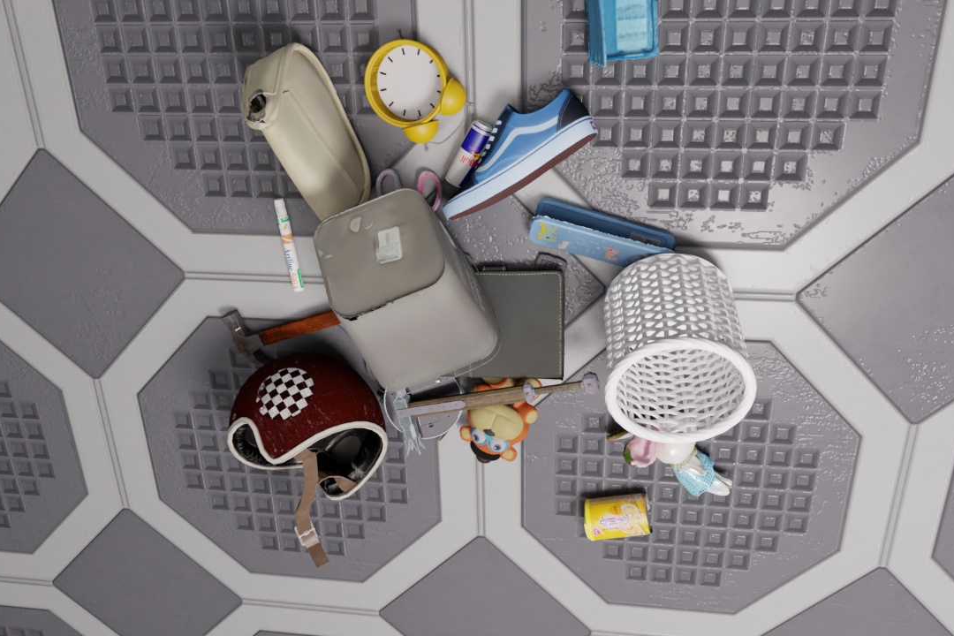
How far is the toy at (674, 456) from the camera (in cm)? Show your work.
Endpoints: (609, 434), (728, 495)
Real size ≈ 20.5 cm
Apparent size = sqrt((728 - 609)^2 + (495 - 434)^2) = 134 px
Focal length ≈ 810 px
Depth = focal length * real size / apparent size = 810 * 20.5 / 134 = 123.9 cm
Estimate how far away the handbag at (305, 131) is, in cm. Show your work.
Endpoints: (266, 56), (344, 211)
Real size ≈ 23.5 cm
Apparent size = sqrt((344 - 266)^2 + (211 - 56)^2) = 174 px
Depth = focal length * real size / apparent size = 810 * 23.5 / 174 = 109.4 cm
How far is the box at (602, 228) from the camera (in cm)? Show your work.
Endpoints: (535, 210), (673, 249)
Real size ≈ 20.3 cm
Apparent size = sqrt((673 - 535)^2 + (249 - 210)^2) = 143 px
Depth = focal length * real size / apparent size = 810 * 20.3 / 143 = 115.0 cm
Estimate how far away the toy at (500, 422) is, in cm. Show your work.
Endpoints: (505, 378), (505, 461)
Real size ≈ 13.0 cm
Apparent size = 461 - 378 = 83 px
Depth = focal length * real size / apparent size = 810 * 13.0 / 83 = 126.9 cm
